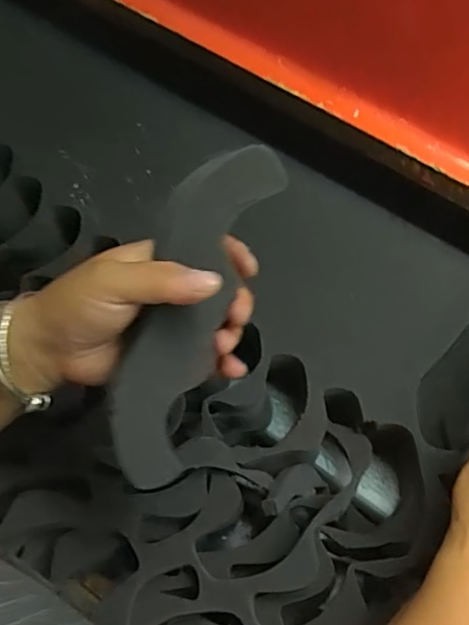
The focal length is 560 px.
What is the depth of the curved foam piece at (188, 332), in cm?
32.7
